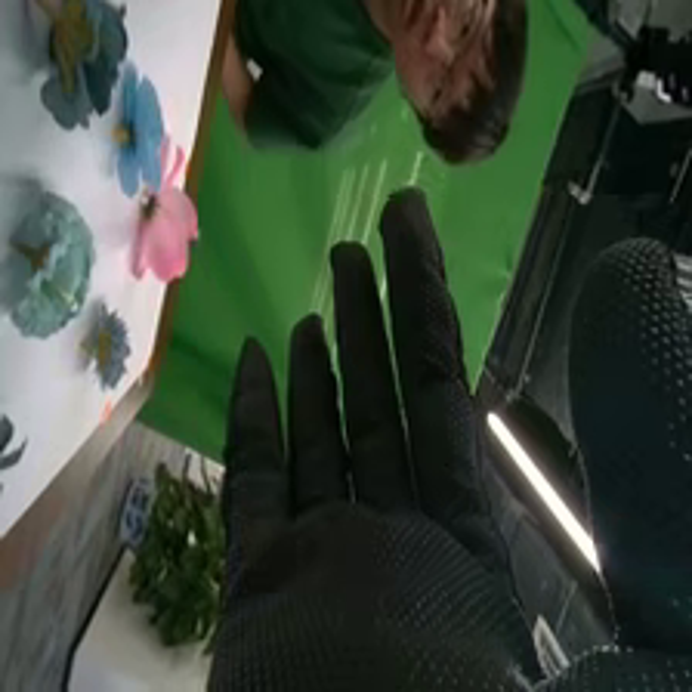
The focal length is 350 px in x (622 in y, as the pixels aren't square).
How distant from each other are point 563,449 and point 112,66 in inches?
84.94

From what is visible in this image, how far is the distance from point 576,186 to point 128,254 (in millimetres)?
2422

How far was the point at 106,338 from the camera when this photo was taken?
259mm

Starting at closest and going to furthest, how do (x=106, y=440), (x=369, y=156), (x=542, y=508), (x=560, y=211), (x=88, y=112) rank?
(x=88, y=112), (x=106, y=440), (x=369, y=156), (x=542, y=508), (x=560, y=211)

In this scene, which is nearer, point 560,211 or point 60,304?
point 60,304

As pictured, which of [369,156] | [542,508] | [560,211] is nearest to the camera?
[369,156]

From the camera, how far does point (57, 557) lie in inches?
66.12

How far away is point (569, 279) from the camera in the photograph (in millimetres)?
2112

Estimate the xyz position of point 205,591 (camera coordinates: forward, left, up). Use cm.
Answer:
(245.5, 101.7, -98.7)

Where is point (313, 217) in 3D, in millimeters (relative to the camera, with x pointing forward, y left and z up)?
(1317, 134, 267)

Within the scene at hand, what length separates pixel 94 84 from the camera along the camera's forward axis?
160mm

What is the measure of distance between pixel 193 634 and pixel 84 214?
2.54 m

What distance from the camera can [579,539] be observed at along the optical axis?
1594mm

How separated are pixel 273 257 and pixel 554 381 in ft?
5.72

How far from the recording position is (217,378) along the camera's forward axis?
1.36m

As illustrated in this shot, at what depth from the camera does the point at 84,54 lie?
15.4 cm

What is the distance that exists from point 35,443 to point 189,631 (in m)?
2.48

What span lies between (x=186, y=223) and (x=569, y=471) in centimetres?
197.0

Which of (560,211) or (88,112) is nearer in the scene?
(88,112)

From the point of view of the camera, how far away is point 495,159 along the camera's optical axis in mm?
1358

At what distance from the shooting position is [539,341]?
87.46 inches

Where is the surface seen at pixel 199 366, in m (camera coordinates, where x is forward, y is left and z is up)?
(1.350, 0.581, -0.049)

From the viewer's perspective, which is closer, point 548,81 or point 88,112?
point 88,112
